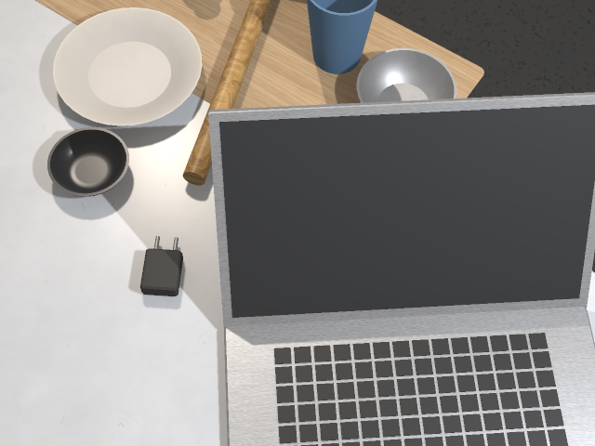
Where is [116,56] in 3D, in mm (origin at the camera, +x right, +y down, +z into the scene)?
(-207, -191, 1070)

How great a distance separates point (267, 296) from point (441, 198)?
0.189m

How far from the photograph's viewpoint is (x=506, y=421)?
865 millimetres

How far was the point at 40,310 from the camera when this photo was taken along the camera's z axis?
0.924 m

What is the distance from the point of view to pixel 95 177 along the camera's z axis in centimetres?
99.3

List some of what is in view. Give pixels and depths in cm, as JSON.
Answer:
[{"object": "bowl", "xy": [88, 162], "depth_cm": 100.2}, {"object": "plug", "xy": [162, 270], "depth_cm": 92.6}]

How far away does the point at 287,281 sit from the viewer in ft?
2.910

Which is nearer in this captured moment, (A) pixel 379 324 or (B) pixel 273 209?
(B) pixel 273 209

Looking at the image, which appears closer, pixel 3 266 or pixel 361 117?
pixel 361 117

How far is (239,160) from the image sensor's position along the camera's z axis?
0.828 metres

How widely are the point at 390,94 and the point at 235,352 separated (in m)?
0.351

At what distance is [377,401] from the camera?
2.863ft

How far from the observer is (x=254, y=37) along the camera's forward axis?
1064 millimetres

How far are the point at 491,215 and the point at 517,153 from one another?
64 millimetres

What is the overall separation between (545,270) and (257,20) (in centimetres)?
43.3

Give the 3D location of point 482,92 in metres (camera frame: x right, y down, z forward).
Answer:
(0.412, -0.290, 2.077)

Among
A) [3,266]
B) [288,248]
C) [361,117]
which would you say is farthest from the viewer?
[3,266]

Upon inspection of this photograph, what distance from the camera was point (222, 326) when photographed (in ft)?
3.015
